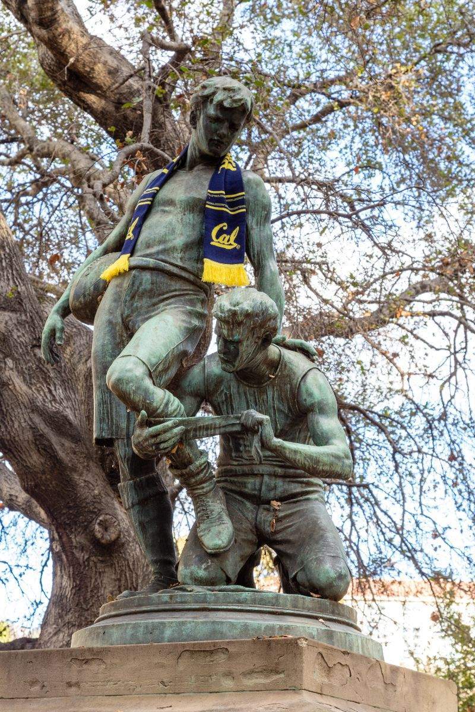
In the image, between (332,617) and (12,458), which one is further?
(12,458)

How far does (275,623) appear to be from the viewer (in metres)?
3.35

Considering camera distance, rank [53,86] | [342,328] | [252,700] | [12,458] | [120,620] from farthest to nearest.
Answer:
[53,86] → [342,328] → [12,458] → [120,620] → [252,700]

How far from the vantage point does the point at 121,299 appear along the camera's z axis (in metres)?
4.16

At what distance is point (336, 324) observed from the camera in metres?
9.52

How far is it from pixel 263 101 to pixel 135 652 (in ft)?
22.5

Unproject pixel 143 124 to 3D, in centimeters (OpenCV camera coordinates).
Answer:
(-86, -212, 881)

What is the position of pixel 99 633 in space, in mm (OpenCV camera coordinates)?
(-504, 1015, 3516)

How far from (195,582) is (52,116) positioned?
8959 millimetres

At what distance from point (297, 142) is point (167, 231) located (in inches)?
217

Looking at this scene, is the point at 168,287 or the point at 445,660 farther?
the point at 445,660

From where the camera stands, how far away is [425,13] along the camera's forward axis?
9.90 meters

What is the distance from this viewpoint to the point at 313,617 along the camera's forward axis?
3547 millimetres

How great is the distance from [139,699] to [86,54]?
738cm

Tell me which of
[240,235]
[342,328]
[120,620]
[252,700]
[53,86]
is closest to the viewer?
[252,700]

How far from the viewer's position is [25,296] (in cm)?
805

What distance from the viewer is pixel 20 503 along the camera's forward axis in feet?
32.3

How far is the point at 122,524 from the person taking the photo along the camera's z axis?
7.84 meters

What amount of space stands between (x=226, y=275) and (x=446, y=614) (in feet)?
22.2

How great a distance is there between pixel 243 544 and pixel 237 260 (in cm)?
119

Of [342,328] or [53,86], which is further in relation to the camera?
[53,86]

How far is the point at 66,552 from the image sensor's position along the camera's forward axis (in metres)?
7.94

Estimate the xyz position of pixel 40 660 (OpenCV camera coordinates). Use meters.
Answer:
(-0.67, 1.04, 3.29)
